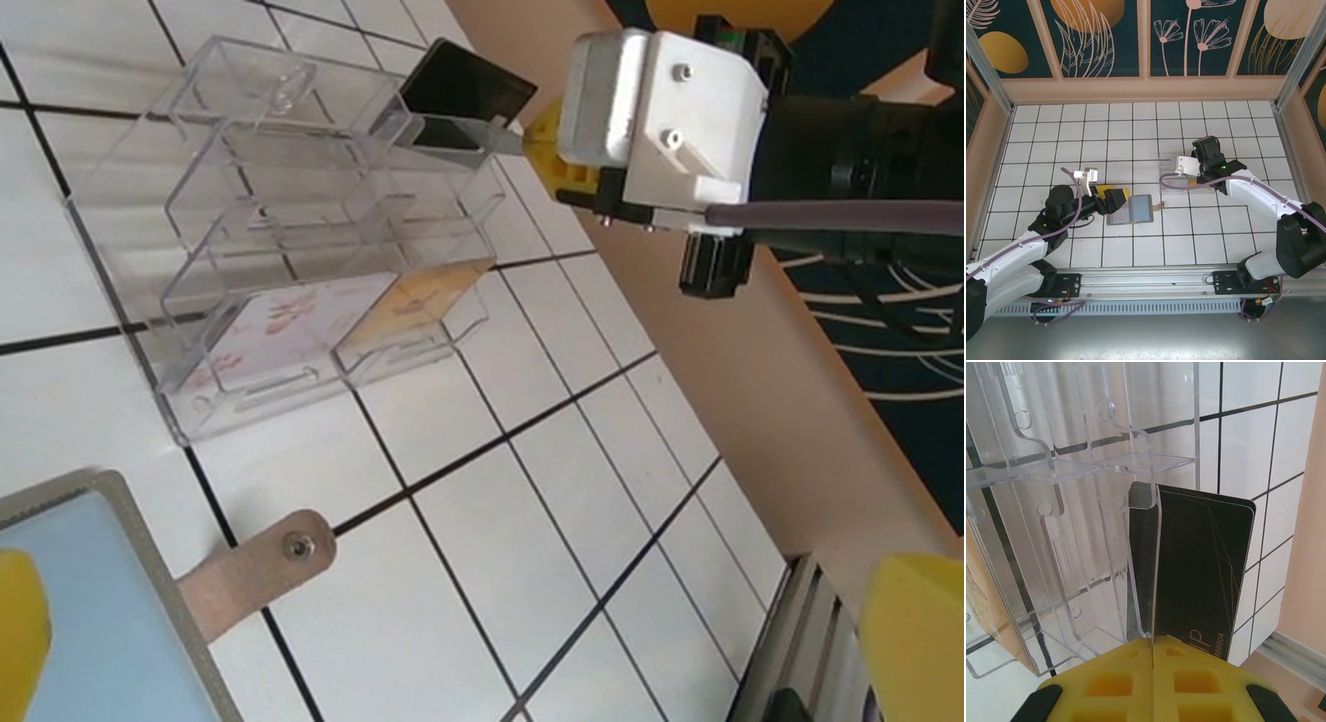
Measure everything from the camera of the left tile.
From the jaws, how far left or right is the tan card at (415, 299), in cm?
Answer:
left by 1.5 cm
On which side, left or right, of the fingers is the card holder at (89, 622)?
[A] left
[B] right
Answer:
A
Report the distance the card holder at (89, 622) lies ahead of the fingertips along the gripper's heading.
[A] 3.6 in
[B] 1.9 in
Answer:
A
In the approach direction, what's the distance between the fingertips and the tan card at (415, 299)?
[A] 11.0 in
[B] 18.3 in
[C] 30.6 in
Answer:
A
